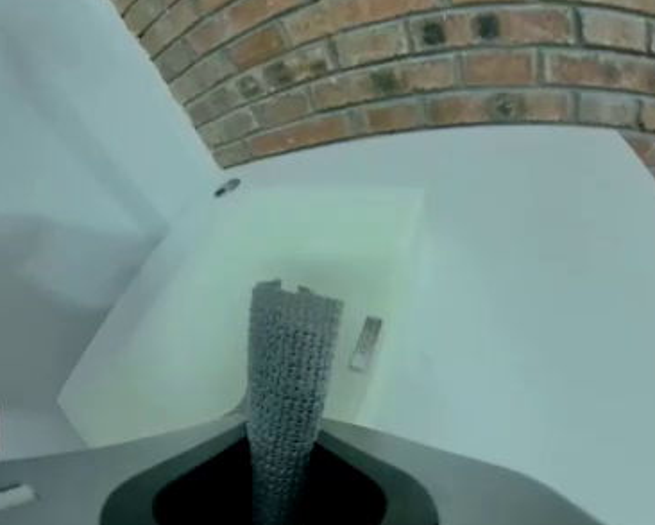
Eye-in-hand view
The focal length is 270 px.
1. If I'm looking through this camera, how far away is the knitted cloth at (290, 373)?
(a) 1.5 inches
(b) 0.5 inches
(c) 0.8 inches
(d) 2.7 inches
d
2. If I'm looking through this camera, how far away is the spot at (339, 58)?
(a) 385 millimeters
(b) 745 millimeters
a
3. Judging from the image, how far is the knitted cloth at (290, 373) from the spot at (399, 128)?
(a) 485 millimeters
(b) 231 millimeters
a
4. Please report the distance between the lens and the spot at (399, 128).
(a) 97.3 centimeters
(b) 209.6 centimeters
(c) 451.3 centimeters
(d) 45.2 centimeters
d
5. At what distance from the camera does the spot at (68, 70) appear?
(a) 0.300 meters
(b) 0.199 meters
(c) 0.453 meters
a
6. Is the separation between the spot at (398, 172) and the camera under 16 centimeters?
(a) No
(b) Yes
a
